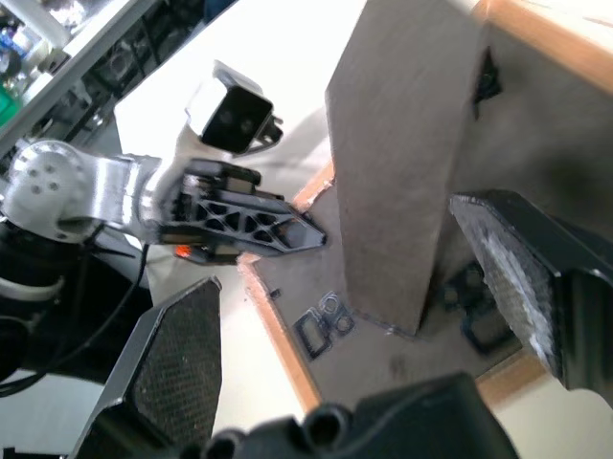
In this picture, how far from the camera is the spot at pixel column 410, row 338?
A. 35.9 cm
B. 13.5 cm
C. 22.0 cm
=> B
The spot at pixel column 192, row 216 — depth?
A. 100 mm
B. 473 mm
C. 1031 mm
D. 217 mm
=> D
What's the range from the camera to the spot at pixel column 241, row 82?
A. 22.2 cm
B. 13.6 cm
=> A
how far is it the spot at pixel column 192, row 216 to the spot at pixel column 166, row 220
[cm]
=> 1.8 cm
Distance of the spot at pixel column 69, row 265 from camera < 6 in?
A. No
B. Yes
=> A
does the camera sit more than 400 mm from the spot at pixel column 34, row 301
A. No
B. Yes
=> A
